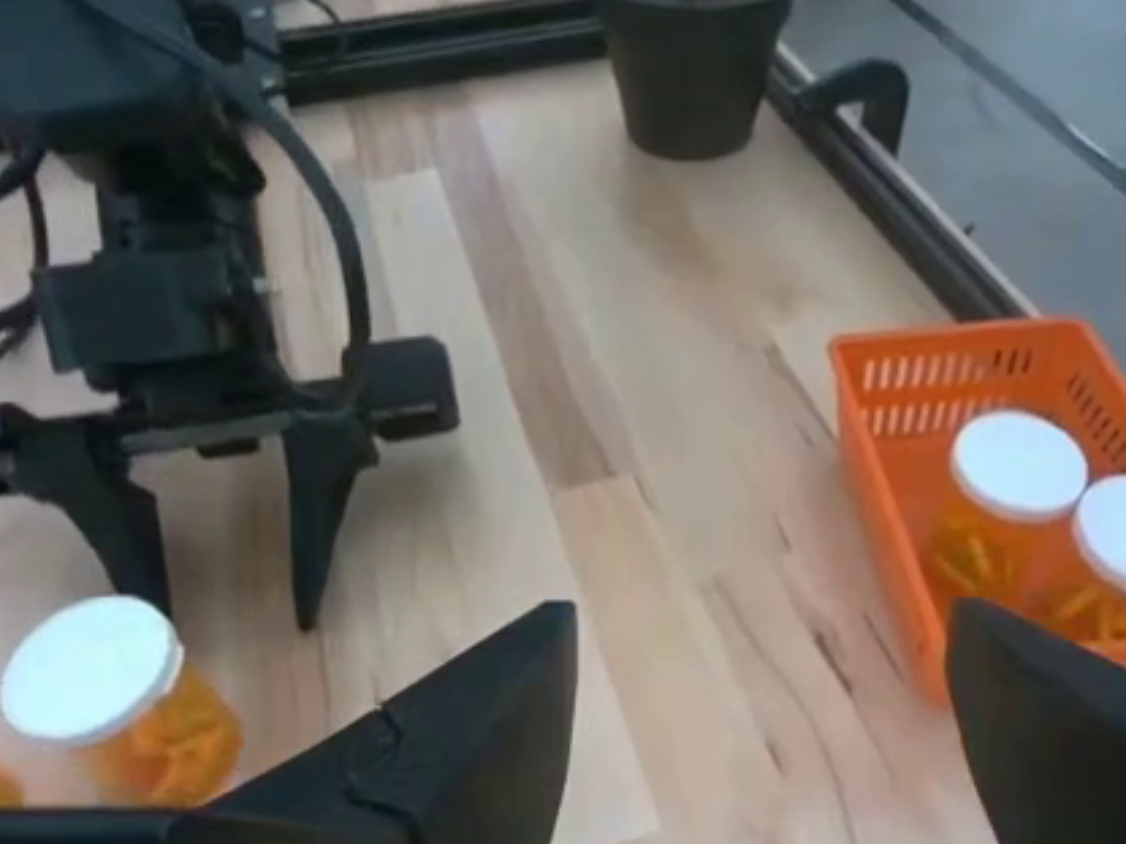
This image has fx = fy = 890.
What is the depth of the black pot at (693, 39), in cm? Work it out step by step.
Physical size ≈ 8.8 cm
Edges: (614, 74), (766, 74)
Size in the image = 766 - 614 = 152 px
Distance = focal length · physical size / size in the image = 890 · 8.8 / 152 = 51.5 cm
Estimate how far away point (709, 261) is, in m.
0.48
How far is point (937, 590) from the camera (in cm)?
34.1
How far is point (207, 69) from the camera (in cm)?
26.1
